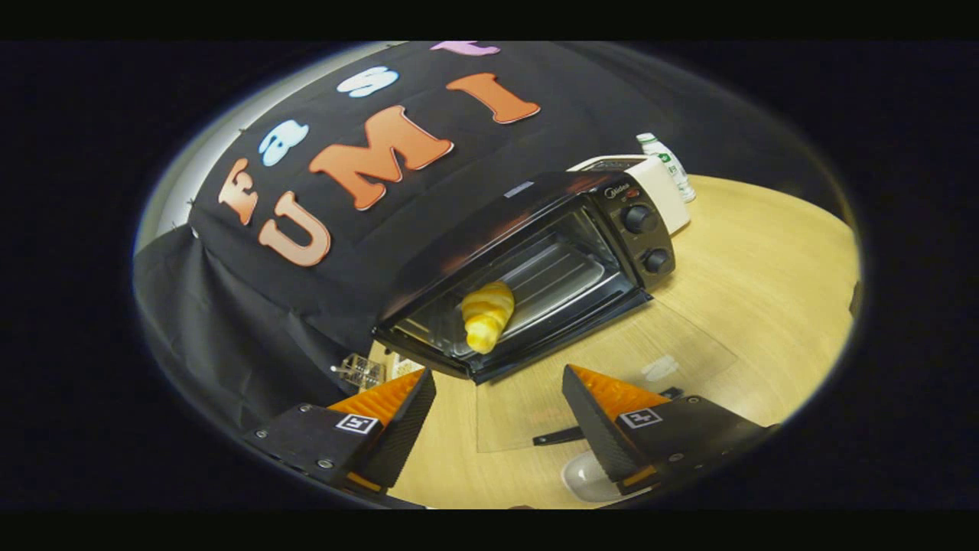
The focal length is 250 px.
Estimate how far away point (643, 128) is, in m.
0.566
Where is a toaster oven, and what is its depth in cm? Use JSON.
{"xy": [535, 268], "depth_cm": 40.1}
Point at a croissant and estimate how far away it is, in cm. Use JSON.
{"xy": [487, 314], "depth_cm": 32.8}
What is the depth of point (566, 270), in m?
0.347
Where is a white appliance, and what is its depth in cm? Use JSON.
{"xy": [663, 191], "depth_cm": 28.4}
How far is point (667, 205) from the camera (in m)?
0.296
